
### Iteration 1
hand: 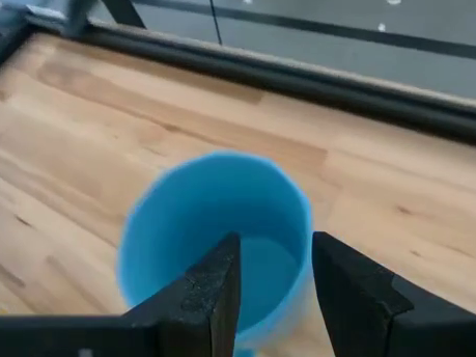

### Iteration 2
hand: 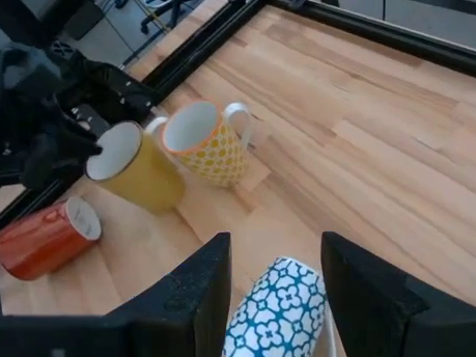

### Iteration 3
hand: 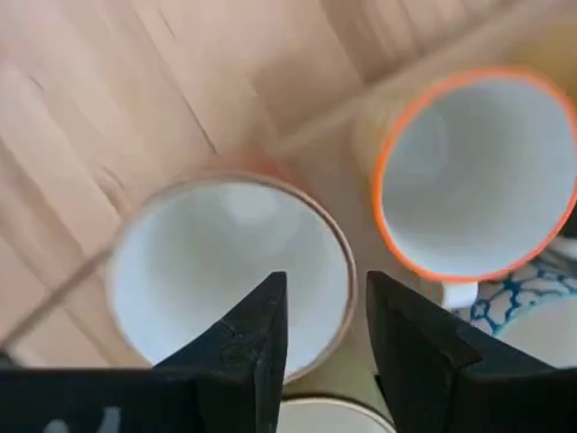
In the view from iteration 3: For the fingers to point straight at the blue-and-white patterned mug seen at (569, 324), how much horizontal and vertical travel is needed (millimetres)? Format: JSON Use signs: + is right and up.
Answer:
{"right_mm": 116, "up_mm": -51}
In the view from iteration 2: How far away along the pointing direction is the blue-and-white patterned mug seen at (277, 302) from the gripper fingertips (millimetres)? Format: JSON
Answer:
{"answer_mm": 144}
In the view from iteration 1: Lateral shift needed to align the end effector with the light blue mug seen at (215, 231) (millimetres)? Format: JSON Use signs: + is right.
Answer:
{"right_mm": -32}
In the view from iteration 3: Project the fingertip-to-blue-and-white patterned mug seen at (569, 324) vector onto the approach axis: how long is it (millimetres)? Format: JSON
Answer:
{"answer_mm": 54}
